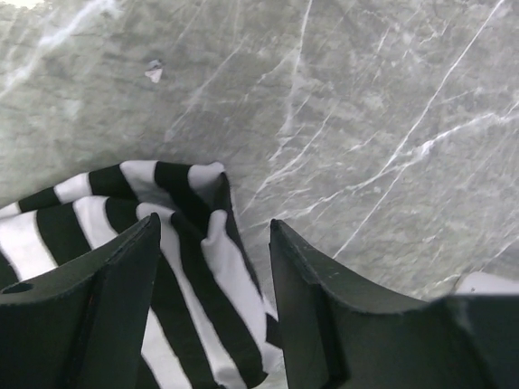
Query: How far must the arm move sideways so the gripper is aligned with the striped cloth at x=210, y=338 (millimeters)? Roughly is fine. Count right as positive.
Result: -5
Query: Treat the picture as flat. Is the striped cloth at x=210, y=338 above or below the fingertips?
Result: below
